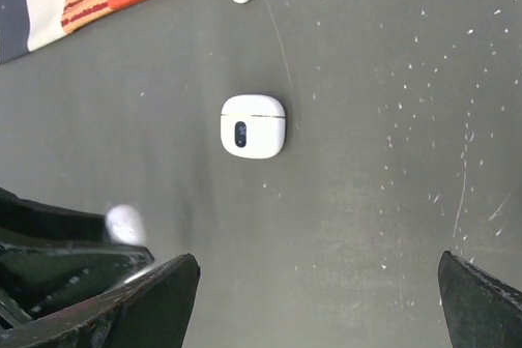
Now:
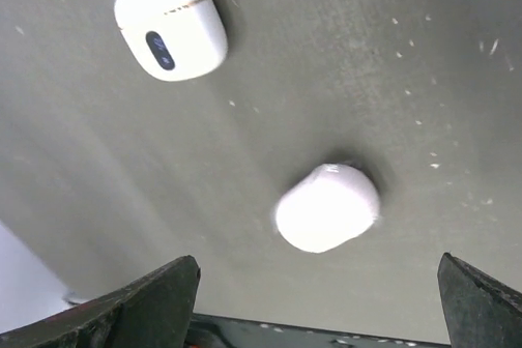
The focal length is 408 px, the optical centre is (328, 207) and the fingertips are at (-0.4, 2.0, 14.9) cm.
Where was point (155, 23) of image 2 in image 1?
[245, 118]
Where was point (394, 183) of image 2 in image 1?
[353, 273]
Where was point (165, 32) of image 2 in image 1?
[249, 125]
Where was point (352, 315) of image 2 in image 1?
out of view
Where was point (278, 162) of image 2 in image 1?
[278, 235]
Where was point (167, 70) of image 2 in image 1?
[238, 147]
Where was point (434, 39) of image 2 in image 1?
[405, 184]
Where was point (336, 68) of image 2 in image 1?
[342, 184]
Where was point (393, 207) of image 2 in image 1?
[346, 293]
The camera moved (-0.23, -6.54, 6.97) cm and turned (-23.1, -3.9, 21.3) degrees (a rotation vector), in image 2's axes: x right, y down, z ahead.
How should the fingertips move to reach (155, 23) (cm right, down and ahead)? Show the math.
In image 1: (245, 118)
Lens distortion: small
Without the rotation = (245, 118) rotated by (23.1, 3.9, -21.3) degrees = (197, -34)
Disparity in y = -34 - 23 = -57 px
Pixels from centre = -34 - 207 = -241 px
Depth = (focal length * move down - pixels from centre * move ahead) / disparity = (408 * (-6.54) - (-241) * 6.97) / (-57) = (-2668.32 - (-1679.77)) / (-57) = -988.55 / (-57) = 17.3 cm
Right of the camera: about -7.5 cm
Down from the camera: about -8.0 cm
From the fingertips = (right, down, depth) - fingertips = (-7.5, -8.0, 17.3) - (-0.4, 2.0, 14.9) = (-7.1, -10.0, 2.4) cm
Between the fingers? no
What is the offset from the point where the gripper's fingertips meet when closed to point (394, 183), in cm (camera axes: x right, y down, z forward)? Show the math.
In image 1: (353, 273)
Lens distortion: small
Without the rotation = (353, 273) rotated by (23.1, 3.9, -21.3) degrees = (373, 90)
Disparity in y = 90 - 183 = -93 px
Pixels from centre = 90 - 207 = -117 px
Depth = (focal length * move down - pixels from centre * move ahead) / disparity = (408 * (-6.54) - (-117) * 6.97) / (-93) = (-2668.32 - (-815.49)) / (-93) = -1852.83 / (-93) = 19.9 cm
Right of the camera = (x - centre x) * depth / focal length = (394 - 328) * 19.9 / 408 = 3.2 cm
Down from the camera = (y - centre y) * depth / focal length = (183 - 207) * 19.9 / 408 = -1.2 cm
From the fingertips = (right, down, depth) - fingertips = (3.2, -1.2, 19.9) - (-0.4, 2.0, 14.9) = (3.6, -3.2, 5.0) cm
Between the fingers? no
